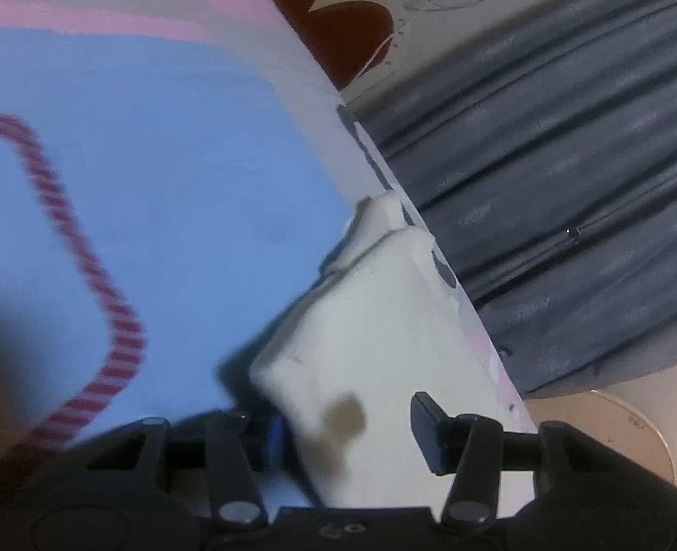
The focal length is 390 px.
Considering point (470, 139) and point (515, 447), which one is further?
point (470, 139)

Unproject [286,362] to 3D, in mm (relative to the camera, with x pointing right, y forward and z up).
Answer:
(-18, 134, -30)

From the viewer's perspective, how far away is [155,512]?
5.3 cm

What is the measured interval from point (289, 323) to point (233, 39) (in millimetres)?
237

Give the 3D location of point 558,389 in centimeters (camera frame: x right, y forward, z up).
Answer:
(79.7, 119.9, -40.0)

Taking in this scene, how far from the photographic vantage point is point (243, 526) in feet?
0.176

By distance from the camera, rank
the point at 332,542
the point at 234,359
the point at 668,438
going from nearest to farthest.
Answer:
1. the point at 332,542
2. the point at 234,359
3. the point at 668,438

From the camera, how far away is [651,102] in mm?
878

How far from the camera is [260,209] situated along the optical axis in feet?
0.622

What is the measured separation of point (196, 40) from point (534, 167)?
1.162 m

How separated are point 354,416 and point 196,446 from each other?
78 millimetres

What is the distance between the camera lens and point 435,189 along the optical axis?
47.71 inches

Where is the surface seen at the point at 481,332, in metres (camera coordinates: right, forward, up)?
(0.180, 0.461, -0.070)

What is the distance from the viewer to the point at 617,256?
1066mm

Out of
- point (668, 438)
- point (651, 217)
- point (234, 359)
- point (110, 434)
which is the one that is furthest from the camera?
point (668, 438)

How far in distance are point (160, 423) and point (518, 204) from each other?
1290mm

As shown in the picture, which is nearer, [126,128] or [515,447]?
[515,447]

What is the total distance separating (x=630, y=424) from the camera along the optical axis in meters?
1.221

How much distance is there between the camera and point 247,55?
264 millimetres

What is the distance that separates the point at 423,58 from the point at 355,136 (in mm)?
1002

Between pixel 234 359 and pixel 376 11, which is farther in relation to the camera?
pixel 376 11

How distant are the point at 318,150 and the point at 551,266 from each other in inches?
44.99

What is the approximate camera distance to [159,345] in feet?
0.348
